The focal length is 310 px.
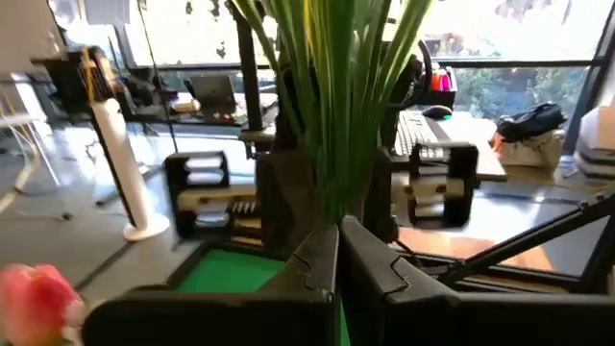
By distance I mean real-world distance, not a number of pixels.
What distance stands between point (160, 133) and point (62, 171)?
3.597ft

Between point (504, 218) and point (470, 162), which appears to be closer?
point (470, 162)

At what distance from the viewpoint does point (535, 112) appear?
2.698m

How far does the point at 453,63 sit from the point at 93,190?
11.867 feet

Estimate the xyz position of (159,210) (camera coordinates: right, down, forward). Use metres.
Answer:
(-1.268, 0.286, 2.611)

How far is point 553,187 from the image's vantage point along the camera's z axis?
99.39 inches

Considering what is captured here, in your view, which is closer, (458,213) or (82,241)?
(458,213)

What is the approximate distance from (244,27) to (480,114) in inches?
112.01

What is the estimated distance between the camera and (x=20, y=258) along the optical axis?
2.105 metres

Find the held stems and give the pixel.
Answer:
(335, 86)

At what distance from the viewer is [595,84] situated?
2.621 meters

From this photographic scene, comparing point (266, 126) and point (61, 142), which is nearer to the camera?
point (266, 126)

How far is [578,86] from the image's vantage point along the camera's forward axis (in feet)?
8.893

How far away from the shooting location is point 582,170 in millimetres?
2518

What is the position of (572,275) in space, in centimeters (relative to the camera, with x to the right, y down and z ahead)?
(46.9, 17.8, 55.2)

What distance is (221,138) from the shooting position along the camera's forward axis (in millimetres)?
3622

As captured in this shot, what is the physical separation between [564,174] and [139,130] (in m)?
4.640

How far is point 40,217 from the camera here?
2557 millimetres
